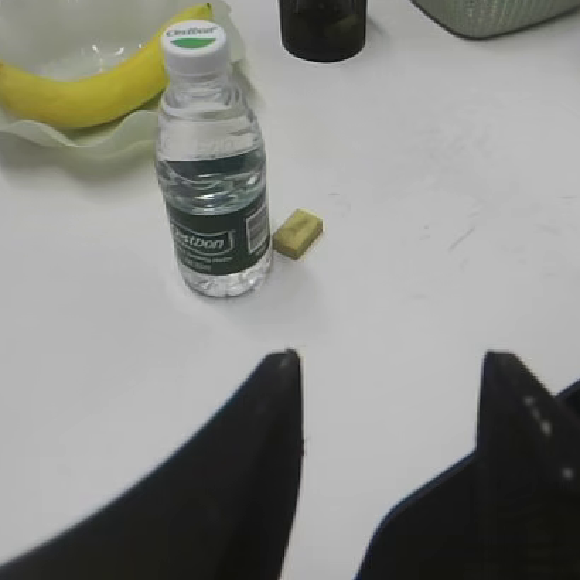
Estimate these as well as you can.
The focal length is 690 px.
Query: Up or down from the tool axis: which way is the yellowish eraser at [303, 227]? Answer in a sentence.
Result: Move the gripper down.
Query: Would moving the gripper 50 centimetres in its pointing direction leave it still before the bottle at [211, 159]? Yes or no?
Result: No
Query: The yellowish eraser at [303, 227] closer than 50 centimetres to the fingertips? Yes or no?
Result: Yes
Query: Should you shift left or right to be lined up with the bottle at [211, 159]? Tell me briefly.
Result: Hmm, left.
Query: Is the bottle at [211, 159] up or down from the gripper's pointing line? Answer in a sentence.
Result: It's down.
